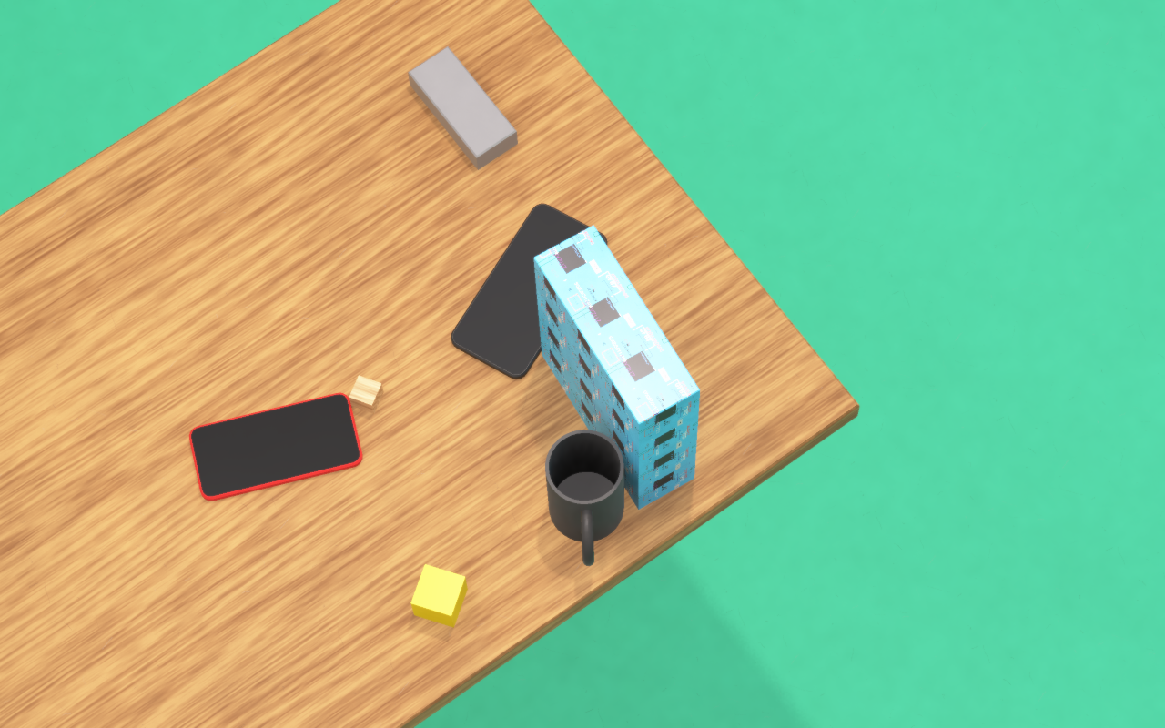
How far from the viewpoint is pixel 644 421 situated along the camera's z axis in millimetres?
2146

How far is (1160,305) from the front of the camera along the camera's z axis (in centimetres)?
316.8

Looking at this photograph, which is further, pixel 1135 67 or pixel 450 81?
pixel 1135 67

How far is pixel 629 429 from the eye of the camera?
2.192m

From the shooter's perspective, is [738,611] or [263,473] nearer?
[263,473]

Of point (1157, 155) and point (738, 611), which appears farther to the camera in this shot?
point (1157, 155)

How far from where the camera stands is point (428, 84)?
2.468 meters

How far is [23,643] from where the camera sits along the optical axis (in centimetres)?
231.1

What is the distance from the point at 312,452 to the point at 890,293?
1.026 metres

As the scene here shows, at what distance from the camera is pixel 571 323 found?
2.193 metres

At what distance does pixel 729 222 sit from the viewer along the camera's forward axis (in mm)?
3216

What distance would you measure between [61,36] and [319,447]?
1.147 metres

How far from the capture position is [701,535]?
121.07 inches

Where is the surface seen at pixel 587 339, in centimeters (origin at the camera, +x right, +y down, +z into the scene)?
(0.4, -1.9, 217.0)

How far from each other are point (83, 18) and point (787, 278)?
3.041 feet

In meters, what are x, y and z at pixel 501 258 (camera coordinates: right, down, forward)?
(-0.073, -0.094, 2.425)

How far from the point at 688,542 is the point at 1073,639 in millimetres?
444
